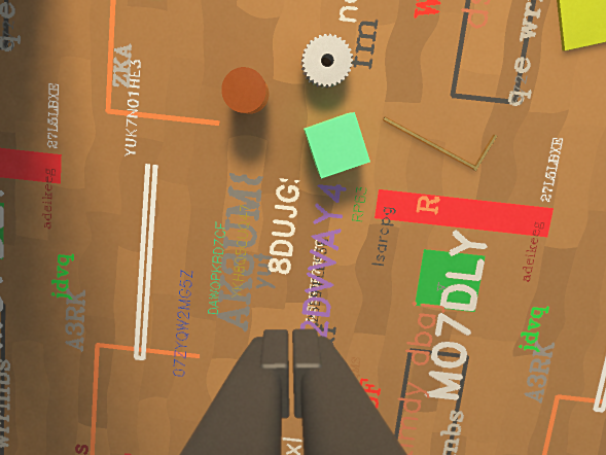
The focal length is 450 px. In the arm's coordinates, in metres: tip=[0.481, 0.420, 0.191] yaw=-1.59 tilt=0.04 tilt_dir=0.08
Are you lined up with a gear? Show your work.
Gear: at (330, 53)
Going straight down, the gripper lands at: (289, 195)
Offset right in the image ≈ 0.028 m
Offset up in the image ≈ 0.099 m
Image right, in the arm's axes = (cos(yaw), sin(yaw)) = (cos(-1.59), sin(-1.59)) = (-0.019, -1.000)
Image up, in the arm's axes = (-sin(yaw), cos(yaw)) = (1.000, -0.019)
Move = offset right × image right + offset up × image up = 0.028 × (-0.019, -1.000) + 0.099 × (1.000, -0.019) = (0.098, -0.030) m
New position = tip + move = (0.481, 0.420) + (0.098, -0.030) = (0.579, 0.390) m
Length of the move = √(0.098² + (-0.030)²) = 0.102 m
Lined up (within 0.02 m)? 0.102 ≥ 0.02, so no
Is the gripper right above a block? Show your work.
Block: at (336, 144)
Going straight down, the gripper lands at: (289, 195)
Offset right in the image ≈ 0.031 m
Offset up in the image ≈ 0.040 m
Image right, in the arm's axes = (cos(yaw), sin(yaw)) = (cos(-1.59), sin(-1.59)) = (-0.019, -1.000)
Image up, in the arm's axes = (-sin(yaw), cos(yaw)) = (1.000, -0.019)
Move = offset right × image right + offset up × image up = 0.031 × (-0.019, -1.000) + 0.040 × (1.000, -0.019) = (0.039, -0.032) m
New position = tip + move = (0.481, 0.420) + (0.039, -0.032) = (0.520, 0.388) m
Length of the move = √(0.039² + (-0.032)²) = 0.050 m
Lined up (within 0.02 m)? 0.050 ≥ 0.02, so no
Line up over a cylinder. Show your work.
Cylinder: at (245, 91)
Going straight down, the gripper lands at: (289, 195)
Offset right in the image ≈ -0.026 m
Offset up in the image ≈ 0.074 m
Image right, in the arm's axes = (cos(yaw), sin(yaw)) = (cos(-1.59), sin(-1.59)) = (-0.019, -1.000)
Image up, in the arm's axes = (-sin(yaw), cos(yaw)) = (1.000, -0.019)
Move = offset right × image right + offset up × image up = -0.026 × (-0.019, -1.000) + 0.074 × (1.000, -0.019) = (0.074, 0.025) m
New position = tip + move = (0.481, 0.420) + (0.074, 0.025) = (0.555, 0.445) m
Length of the move = √(0.074² + 0.025²) = 0.078 m
Lined up already (within 0.02 m)? 0.078 ≥ 0.02, so no
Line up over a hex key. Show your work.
Hex key: at (442, 149)
Going straight down, the gripper lands at: (289, 195)
Offset right in the image ≈ 0.110 m
Offset up in the image ≈ 0.033 m
Image right, in the arm's axes = (cos(yaw), sin(yaw)) = (cos(-1.59), sin(-1.59)) = (-0.019, -1.000)
Image up, in the arm's axes = (-sin(yaw), cos(yaw)) = (1.000, -0.019)
Move = offset right × image right + offset up × image up = 0.110 × (-0.019, -1.000) + 0.033 × (1.000, -0.019) = (0.031, -0.111) m
New position = tip + move = (0.481, 0.420) + (0.031, -0.111) = (0.512, 0.309) m
Length of the move = √(0.031² + (-0.111)²) = 0.115 m
Lined up already (within 0.02 m)? 0.115 ≥ 0.02, so no
